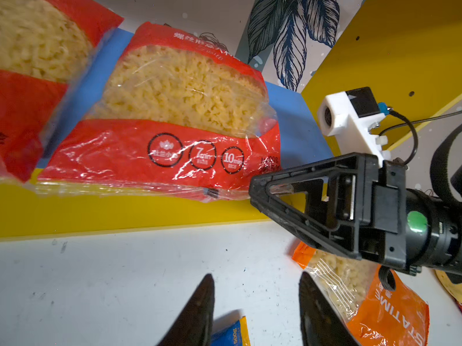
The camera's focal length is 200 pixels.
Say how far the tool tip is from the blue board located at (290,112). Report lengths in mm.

Around 289 mm.

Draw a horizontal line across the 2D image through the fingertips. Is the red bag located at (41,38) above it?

Yes.

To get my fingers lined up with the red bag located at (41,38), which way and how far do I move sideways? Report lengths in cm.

Left by 15.8 cm.

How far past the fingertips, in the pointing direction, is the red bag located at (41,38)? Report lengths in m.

Around 0.107 m.

